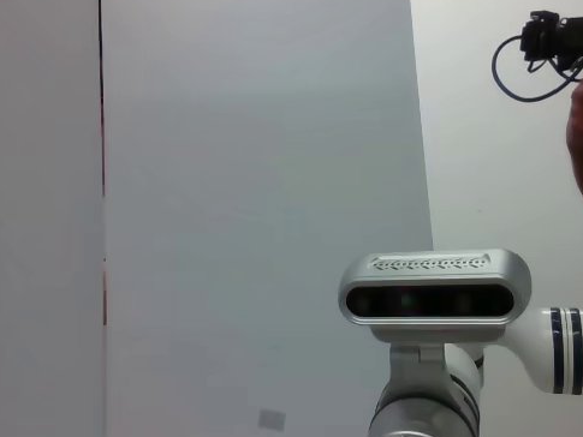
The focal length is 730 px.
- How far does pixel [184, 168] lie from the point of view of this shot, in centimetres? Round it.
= 95
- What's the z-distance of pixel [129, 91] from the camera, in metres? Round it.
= 0.98
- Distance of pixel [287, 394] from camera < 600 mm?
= No.
